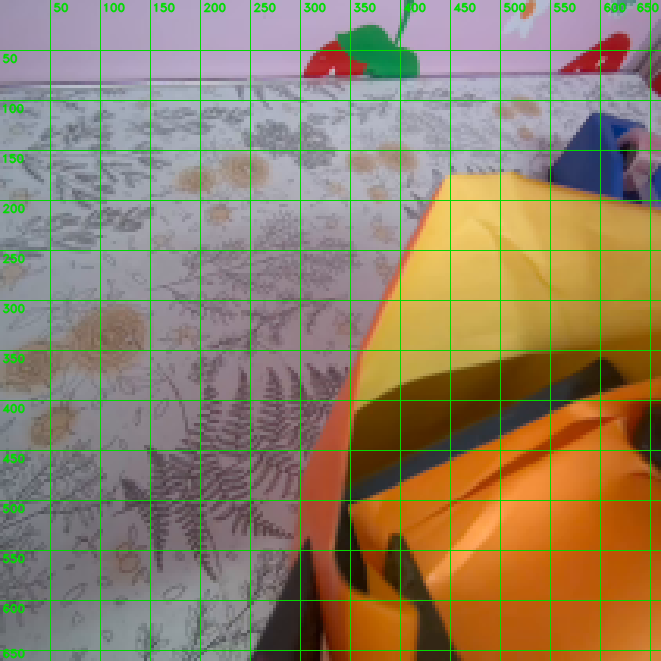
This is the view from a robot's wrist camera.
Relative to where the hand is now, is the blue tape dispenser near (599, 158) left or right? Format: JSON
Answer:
{"value": "right"}
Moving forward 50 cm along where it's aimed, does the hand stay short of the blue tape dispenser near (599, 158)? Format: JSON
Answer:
{"value": false}
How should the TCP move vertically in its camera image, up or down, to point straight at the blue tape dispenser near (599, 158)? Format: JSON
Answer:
{"value": "up"}
